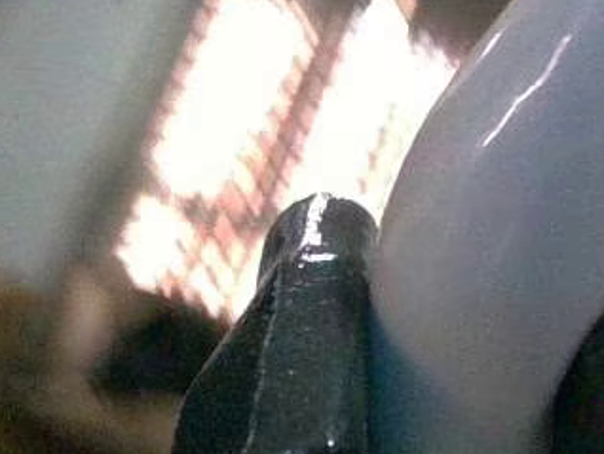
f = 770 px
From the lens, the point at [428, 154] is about 2.7 inches away.
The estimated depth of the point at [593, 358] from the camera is 2.5 inches.
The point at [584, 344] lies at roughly 2.6 inches from the camera.
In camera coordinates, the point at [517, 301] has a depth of 2.5 inches.
